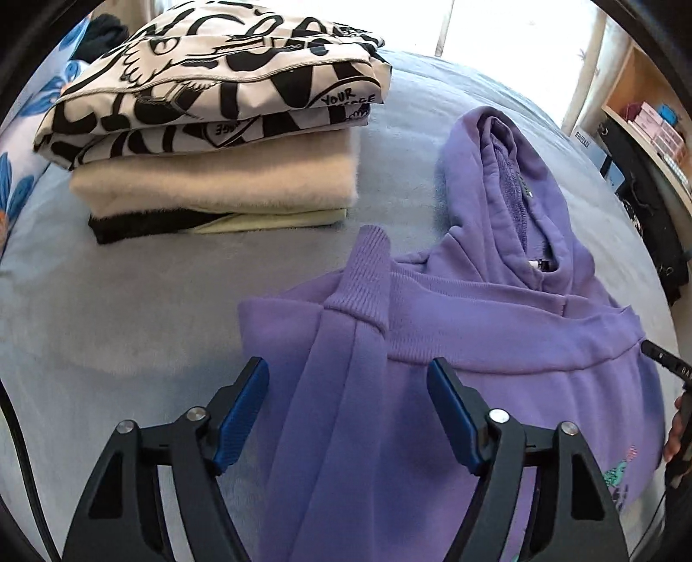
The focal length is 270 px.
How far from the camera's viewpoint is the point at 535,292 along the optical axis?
0.567 feet

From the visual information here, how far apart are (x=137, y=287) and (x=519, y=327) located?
0.294m

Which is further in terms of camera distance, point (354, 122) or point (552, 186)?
point (552, 186)

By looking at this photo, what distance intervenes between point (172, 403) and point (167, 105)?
17.9 cm

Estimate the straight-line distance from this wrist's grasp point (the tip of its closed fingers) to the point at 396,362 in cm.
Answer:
3.2

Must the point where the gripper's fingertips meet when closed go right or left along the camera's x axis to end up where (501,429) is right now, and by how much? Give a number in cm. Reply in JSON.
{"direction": "right", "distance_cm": 4.9}

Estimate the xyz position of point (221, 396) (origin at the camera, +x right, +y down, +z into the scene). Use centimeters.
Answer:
(-4.5, 3.8, 8.6)

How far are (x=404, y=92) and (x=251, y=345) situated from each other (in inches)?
18.68

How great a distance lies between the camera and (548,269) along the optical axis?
0.205 metres

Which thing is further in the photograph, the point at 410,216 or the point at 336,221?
the point at 410,216

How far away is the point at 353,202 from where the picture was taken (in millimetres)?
177

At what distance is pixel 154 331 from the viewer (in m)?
0.155

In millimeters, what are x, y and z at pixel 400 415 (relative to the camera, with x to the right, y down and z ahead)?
(30, 66, 130)

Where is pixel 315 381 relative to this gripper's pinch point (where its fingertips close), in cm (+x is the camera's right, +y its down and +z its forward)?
(-1.4, 0.8, -0.5)

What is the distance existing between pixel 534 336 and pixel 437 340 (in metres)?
0.085

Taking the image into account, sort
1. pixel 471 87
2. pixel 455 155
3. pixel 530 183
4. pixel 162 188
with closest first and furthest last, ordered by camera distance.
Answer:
pixel 162 188 → pixel 455 155 → pixel 530 183 → pixel 471 87

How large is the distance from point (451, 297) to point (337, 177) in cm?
11.1

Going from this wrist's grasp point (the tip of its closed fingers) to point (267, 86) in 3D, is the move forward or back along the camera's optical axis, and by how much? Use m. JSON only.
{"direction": "back", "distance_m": 0.026}

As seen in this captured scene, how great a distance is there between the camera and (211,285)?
0.573 ft

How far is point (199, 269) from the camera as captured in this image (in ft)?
0.591

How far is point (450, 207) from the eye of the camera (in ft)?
0.679

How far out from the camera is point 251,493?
0.116 metres

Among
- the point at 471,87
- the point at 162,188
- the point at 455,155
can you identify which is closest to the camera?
the point at 162,188

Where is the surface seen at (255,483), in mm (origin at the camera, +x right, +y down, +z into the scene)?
(-51, 111, 120)

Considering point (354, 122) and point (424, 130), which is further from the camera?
point (424, 130)

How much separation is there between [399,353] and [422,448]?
5.6cm

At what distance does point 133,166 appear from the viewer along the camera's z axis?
0.406 feet
